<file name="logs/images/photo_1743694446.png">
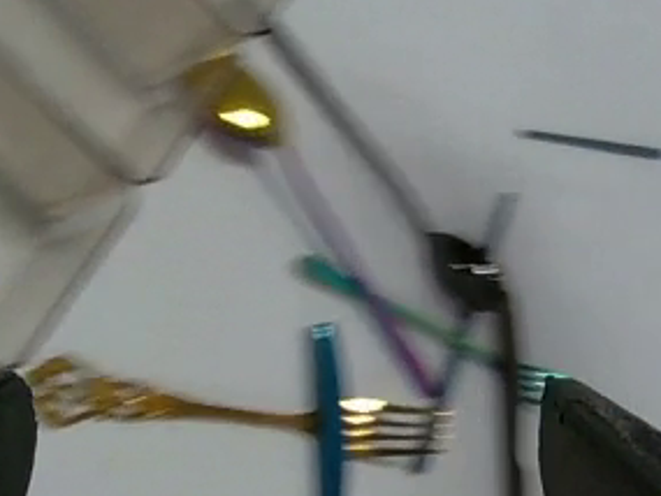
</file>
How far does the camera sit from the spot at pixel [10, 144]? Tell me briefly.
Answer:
About 0.336 metres.
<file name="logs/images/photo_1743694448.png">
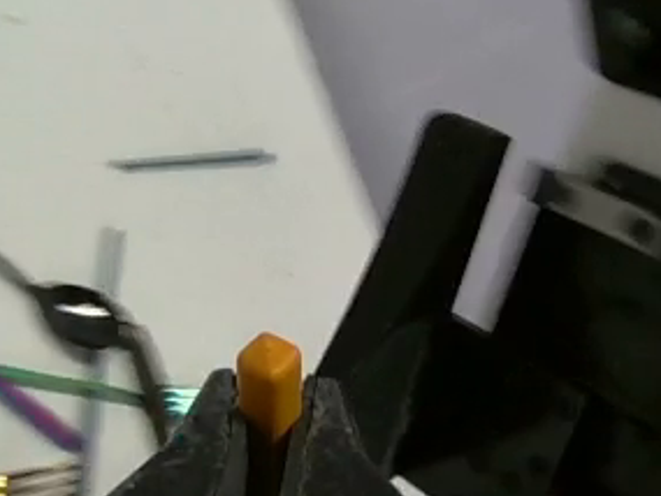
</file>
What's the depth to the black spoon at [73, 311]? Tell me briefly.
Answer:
Maybe 0.488 metres.
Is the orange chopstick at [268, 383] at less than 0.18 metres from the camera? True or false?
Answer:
true
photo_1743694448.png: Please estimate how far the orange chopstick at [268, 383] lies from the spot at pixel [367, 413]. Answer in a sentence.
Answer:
I'd say 0.100 metres.
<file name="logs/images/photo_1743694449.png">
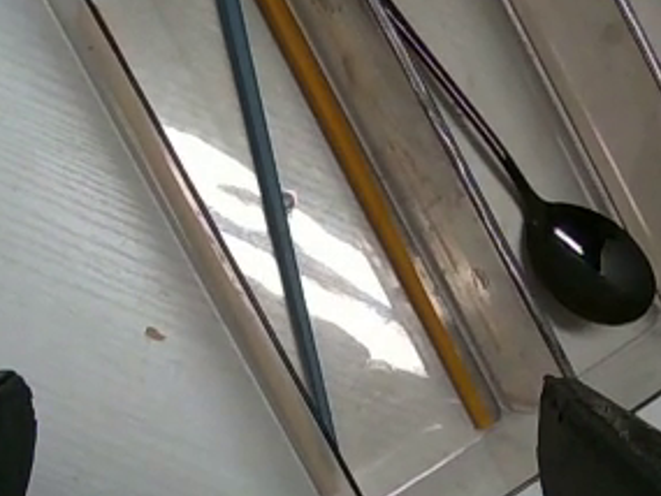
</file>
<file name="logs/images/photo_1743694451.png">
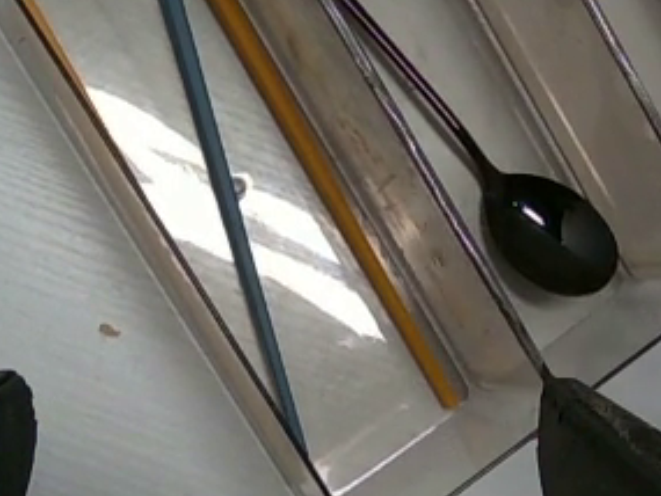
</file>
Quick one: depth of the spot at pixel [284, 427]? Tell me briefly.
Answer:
Estimated at 0.263 metres.
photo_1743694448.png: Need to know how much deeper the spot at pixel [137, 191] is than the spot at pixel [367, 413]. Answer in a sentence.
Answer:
It's 0.376 metres deeper.
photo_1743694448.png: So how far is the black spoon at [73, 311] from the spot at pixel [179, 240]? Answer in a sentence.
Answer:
I'd say 0.135 metres.
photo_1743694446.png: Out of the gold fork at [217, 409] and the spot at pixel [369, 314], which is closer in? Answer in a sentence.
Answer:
The gold fork at [217, 409] is in front.
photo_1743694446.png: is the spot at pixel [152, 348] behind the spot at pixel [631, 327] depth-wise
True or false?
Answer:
false
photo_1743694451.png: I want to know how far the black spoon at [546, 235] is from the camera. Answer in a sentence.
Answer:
The black spoon at [546, 235] sits about 0.330 metres away.
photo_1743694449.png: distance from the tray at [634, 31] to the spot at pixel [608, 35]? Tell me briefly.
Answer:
About 0.021 metres.
